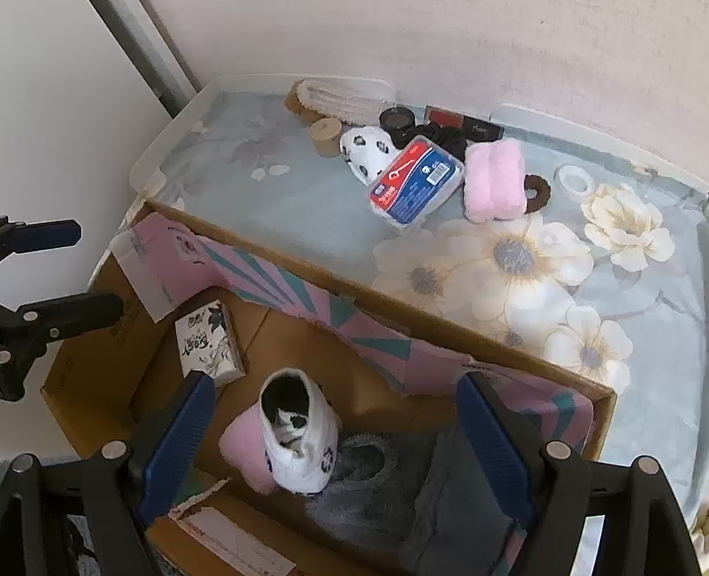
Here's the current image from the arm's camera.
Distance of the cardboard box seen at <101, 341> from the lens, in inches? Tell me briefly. From the lens, the cardboard box seen at <101, 341> is about 8.2 in away.
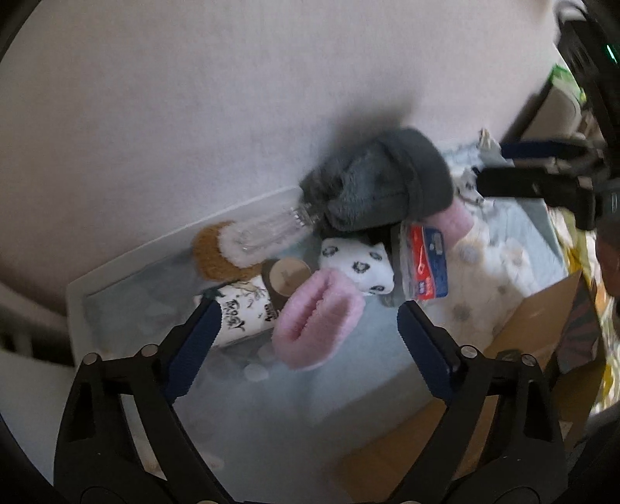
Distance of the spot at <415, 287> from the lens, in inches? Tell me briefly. From the lens, the spot at <415, 287> is about 7.1 in away.
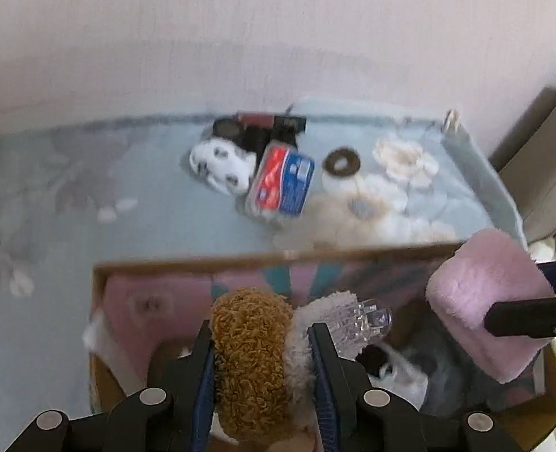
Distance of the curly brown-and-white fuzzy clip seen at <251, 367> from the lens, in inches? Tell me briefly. From the lens, the curly brown-and-white fuzzy clip seen at <251, 367> is about 4.2 in away.
